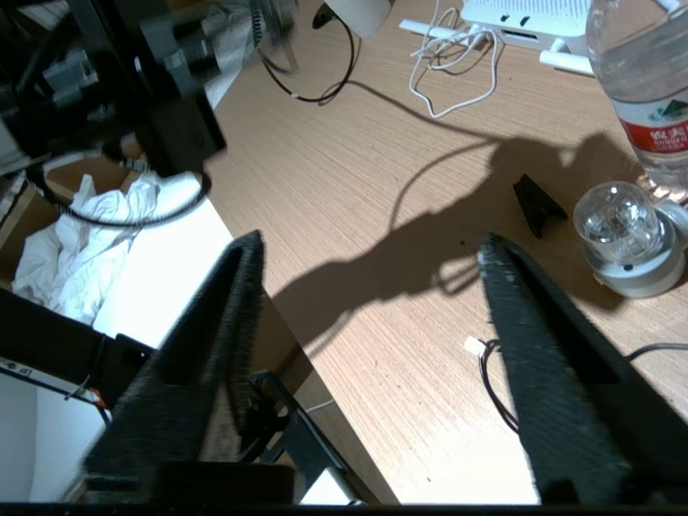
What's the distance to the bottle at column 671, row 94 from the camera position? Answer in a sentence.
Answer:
Looking through the camera, the bottle at column 671, row 94 is about 0.268 meters away.
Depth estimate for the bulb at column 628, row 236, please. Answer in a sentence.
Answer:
Relative to the camera, the bulb at column 628, row 236 sits at a depth of 0.311 meters.
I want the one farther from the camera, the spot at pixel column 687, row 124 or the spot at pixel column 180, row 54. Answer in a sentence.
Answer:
In terms of distance to the camera, between the spot at pixel column 687, row 124 and the spot at pixel column 180, row 54 the larger belongs to the spot at pixel column 687, row 124.
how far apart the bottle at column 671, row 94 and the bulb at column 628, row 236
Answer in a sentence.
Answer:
The straight-line distance between the bottle at column 671, row 94 and the bulb at column 628, row 236 is 0.091 meters.
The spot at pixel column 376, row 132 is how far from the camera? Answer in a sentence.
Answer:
The image puts the spot at pixel column 376, row 132 at a depth of 0.643 meters.
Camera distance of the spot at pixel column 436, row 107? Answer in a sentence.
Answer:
The spot at pixel column 436, row 107 appears at a camera distance of 0.581 meters.
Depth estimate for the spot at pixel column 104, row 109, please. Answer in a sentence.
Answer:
The spot at pixel column 104, row 109 lies at roughly 0.244 meters from the camera.
